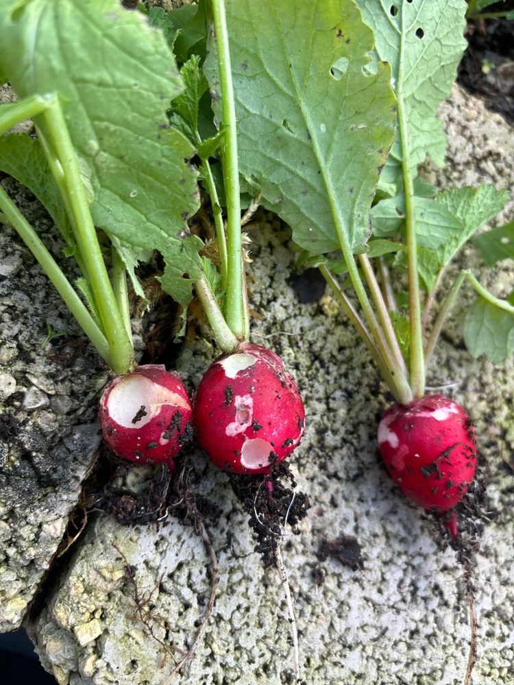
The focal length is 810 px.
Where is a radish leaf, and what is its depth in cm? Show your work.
Pixel: (468, 214)
Endpoints: (438, 253), (490, 185)
Apparent span = √((490 − 438)² + (253 − 185)²) = 86 px
Actual span ≈ 2.4 cm
Distance from the camera = focal length × actual span / apparent span = 810 × 2.4 / 86 = 22.6 cm
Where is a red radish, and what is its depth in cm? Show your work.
Pixel: (248, 411)
Endpoints: (247, 472), (248, 342)
Apparent span = √((248 − 247)² + (472 − 342)²) = 130 px
Actual span ≈ 3.0 cm
Distance from the camera = focal length × actual span / apparent span = 810 × 3.0 / 130 = 18.7 cm
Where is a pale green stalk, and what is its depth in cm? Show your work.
Pixel: (410, 244)
Endpoints: (401, 14), (418, 395)
Apparent span = √((418 − 401)² + (395 − 14)²) = 381 px
Actual span ≈ 10.2 cm
Distance from the camera = focal length × actual span / apparent span = 810 × 10.2 / 381 = 21.7 cm
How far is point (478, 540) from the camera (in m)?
0.216
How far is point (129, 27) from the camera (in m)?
0.157
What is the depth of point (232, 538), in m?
0.198
